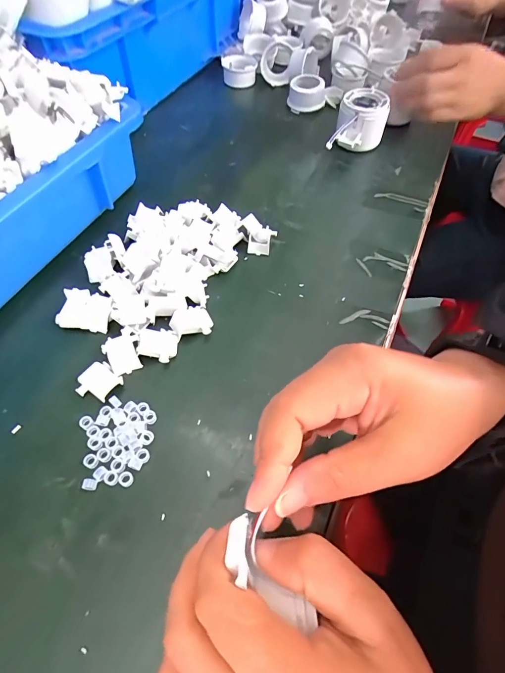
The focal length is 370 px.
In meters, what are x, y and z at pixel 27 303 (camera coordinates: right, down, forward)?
(-0.198, -0.029, 0.330)

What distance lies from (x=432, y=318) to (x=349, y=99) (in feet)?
3.078

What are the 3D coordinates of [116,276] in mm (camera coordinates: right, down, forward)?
(-122, -54, 335)

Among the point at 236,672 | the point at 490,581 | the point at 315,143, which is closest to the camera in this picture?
the point at 236,672

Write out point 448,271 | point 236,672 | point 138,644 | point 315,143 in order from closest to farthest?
point 236,672 < point 138,644 < point 315,143 < point 448,271

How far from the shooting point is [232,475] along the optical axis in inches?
9.96

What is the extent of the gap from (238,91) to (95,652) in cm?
64.7

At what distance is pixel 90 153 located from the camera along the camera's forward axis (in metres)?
0.323

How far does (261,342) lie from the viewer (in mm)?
309

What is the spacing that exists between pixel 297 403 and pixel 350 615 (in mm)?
85

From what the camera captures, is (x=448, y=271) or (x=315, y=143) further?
(x=448, y=271)

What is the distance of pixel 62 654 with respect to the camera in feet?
0.654

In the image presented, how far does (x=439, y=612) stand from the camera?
29.1 centimetres

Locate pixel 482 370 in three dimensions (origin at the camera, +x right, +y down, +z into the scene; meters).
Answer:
(0.129, 0.019, 0.209)

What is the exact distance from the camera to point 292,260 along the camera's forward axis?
0.367m

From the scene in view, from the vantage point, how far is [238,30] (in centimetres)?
60.9

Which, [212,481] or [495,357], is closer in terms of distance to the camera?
[495,357]

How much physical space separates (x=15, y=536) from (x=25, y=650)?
0.060 m

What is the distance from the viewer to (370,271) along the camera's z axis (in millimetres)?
359

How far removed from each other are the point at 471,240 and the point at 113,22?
25.14 inches

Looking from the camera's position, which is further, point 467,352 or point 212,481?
point 212,481

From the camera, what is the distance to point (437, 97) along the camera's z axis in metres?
0.444

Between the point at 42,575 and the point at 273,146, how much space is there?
48.3 centimetres
